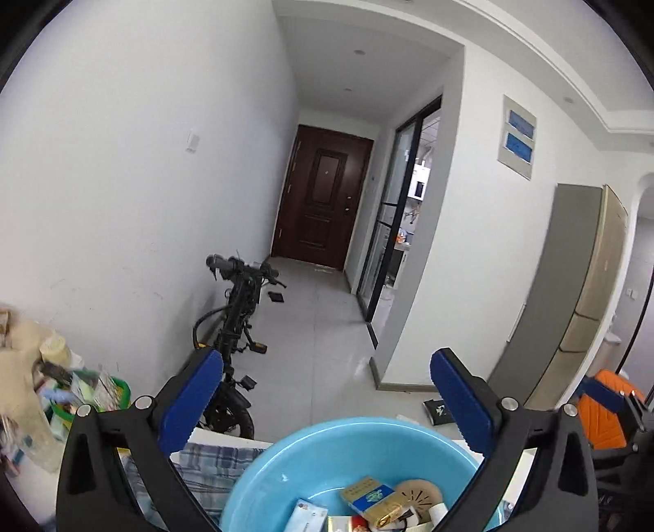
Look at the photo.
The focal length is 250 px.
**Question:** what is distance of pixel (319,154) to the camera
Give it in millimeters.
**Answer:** 3546 millimeters.

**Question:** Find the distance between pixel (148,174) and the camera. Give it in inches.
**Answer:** 25.9 inches.

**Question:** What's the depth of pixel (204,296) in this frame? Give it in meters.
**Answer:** 1.507 meters.

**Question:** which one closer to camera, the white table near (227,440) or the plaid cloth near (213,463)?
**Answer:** The plaid cloth.

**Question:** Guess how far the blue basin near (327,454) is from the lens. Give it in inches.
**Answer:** 9.4 inches.

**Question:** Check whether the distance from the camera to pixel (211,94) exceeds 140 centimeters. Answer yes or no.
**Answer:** No.

